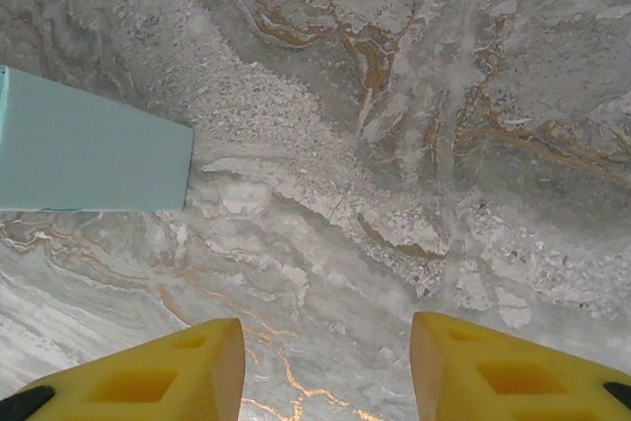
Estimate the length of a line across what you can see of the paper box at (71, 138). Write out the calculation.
True size ≈ 4.2 cm
Edges: (71, 87), (71, 211)
Apparent size = 211 - 87 = 124 px
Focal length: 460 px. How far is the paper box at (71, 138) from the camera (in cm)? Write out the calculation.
Distance from the camera = focal length × true size / apparent size = 460 × 4.2 / 124 = 15.6 cm
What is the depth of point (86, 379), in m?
0.067
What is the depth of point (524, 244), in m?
0.182
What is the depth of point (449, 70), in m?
0.197
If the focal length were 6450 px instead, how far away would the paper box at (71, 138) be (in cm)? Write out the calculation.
Distance from the camera = focal length × true size / apparent size = 6450 × 4.2 / 124 = 218.5 cm
